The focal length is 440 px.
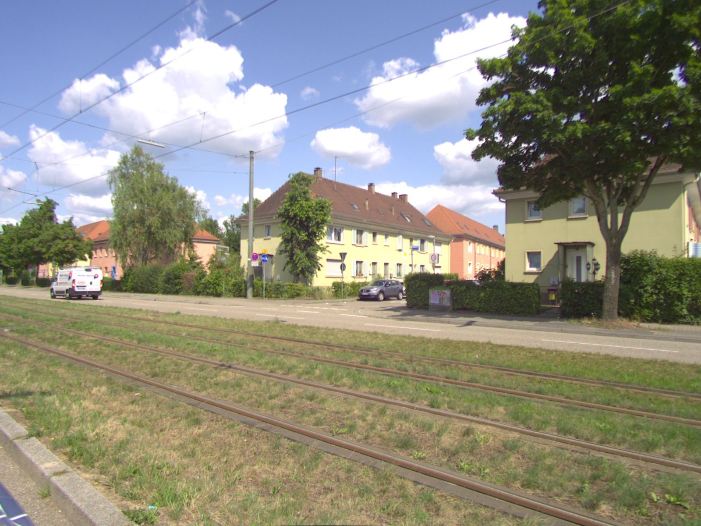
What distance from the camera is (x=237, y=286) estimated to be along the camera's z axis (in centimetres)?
3324

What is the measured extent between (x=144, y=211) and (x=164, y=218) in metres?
2.28

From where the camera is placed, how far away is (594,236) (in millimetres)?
22908

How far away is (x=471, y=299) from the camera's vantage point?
69.5 feet

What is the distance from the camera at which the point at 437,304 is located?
22.0 meters

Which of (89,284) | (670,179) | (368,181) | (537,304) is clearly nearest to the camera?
(537,304)

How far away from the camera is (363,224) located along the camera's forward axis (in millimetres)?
40192

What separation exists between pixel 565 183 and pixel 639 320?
5278 millimetres

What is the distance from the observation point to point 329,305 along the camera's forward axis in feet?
78.2

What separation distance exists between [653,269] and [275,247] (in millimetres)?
26554

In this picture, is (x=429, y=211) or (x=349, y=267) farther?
(x=429, y=211)

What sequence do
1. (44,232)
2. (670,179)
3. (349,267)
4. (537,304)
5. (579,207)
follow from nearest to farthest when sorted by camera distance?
(537,304) < (670,179) < (579,207) < (349,267) < (44,232)

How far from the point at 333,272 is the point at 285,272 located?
4020mm

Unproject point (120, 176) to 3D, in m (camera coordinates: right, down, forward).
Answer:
(-25.67, -9.32, 47.51)

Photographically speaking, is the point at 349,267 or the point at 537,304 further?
the point at 349,267

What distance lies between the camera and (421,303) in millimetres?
22858

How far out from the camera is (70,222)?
5799cm

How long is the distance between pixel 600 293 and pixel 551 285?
550 cm

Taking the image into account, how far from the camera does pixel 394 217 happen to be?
1804 inches

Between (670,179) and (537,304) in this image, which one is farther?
(670,179)

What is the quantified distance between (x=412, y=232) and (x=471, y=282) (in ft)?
85.1

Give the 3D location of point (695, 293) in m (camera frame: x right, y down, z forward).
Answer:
(12.39, 1.08, 16.37)

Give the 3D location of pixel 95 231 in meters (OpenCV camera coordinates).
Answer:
(-43.60, -5.23, 72.75)
